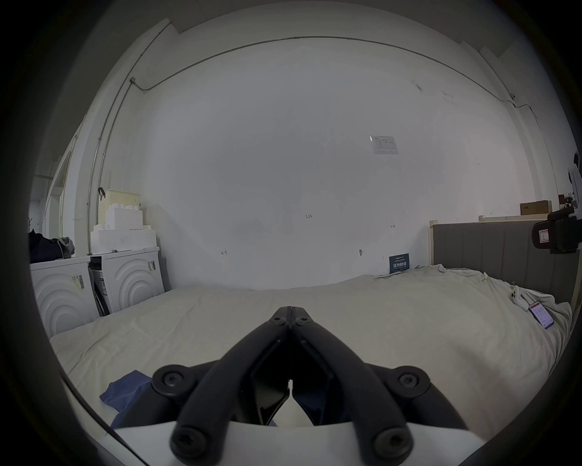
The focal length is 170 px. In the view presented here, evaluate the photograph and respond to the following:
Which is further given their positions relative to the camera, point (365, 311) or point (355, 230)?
point (355, 230)

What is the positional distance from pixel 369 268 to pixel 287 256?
1.914 feet

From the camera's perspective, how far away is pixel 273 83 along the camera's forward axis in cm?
115.8

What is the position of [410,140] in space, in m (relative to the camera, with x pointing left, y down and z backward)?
(-0.986, -0.773, -1.068)

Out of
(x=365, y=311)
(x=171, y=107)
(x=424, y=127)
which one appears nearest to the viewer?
(x=365, y=311)

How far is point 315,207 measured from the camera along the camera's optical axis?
3.772 ft

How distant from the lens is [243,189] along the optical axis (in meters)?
1.191

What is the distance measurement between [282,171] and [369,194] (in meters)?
0.633

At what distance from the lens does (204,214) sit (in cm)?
121.8

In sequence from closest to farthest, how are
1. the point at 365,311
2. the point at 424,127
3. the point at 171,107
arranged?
the point at 365,311, the point at 424,127, the point at 171,107

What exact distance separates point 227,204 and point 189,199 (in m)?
0.360

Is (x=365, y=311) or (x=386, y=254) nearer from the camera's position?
(x=365, y=311)

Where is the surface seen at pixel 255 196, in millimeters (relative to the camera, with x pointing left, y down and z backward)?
(254, -264, -1184)

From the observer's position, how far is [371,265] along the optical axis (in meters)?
1.118

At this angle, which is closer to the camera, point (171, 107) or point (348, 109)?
point (348, 109)

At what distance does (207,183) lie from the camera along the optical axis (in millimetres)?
1214

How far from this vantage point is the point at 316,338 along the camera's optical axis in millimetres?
73

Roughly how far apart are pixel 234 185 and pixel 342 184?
0.778m

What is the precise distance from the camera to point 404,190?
1090 mm

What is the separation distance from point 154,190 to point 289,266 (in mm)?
1445

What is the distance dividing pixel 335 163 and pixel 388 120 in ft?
2.196

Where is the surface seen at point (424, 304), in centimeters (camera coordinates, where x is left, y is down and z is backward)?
(-53.9, 28.7, -52.2)

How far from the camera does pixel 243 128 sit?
1.185 metres
